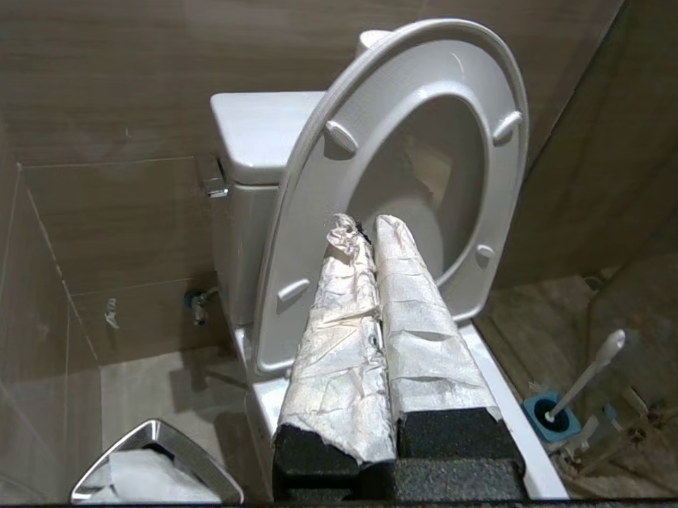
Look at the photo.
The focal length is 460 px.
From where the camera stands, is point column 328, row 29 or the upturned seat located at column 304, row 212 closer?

the upturned seat located at column 304, row 212

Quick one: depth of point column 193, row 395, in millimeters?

1072 millimetres

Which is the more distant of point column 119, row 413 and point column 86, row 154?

point column 119, row 413

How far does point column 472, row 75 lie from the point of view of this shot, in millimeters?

485 millimetres

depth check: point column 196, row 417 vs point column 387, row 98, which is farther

point column 196, row 417

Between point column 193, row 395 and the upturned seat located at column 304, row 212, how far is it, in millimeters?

756 millimetres

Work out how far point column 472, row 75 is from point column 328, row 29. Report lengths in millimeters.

277 millimetres

